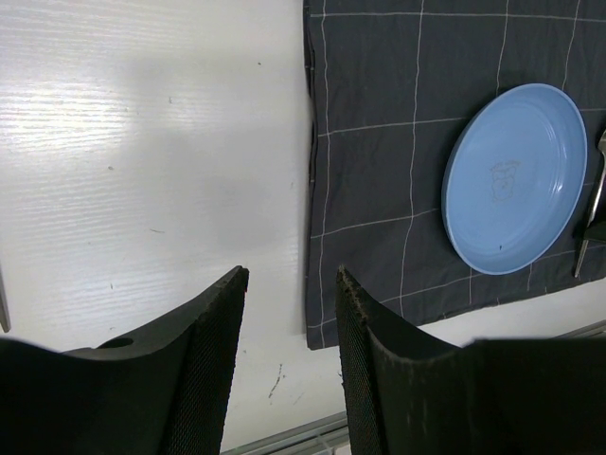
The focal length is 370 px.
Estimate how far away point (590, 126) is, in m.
0.432
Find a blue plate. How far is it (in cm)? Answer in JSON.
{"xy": [512, 187], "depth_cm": 41.3}
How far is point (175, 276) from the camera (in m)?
0.308
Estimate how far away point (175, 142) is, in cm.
27.7
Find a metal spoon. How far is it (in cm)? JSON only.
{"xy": [602, 139], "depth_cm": 44.4}
